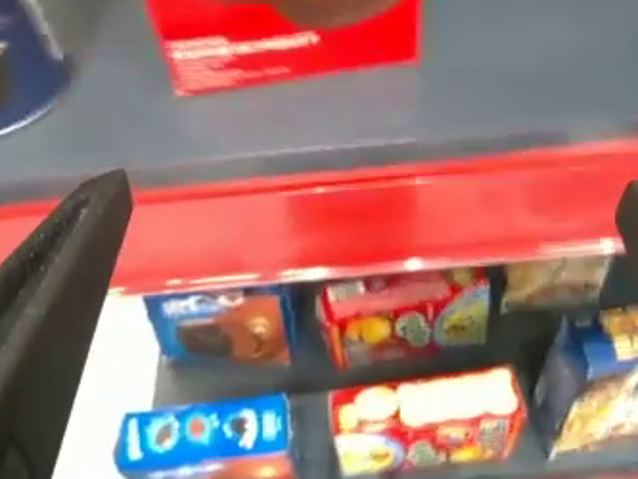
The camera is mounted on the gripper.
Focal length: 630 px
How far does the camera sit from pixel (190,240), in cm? 22.9
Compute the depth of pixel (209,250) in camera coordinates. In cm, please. 23.0
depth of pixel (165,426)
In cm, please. 49.5
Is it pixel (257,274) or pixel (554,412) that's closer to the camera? pixel (257,274)
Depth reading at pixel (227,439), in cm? 48.5
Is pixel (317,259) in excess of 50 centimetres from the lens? no
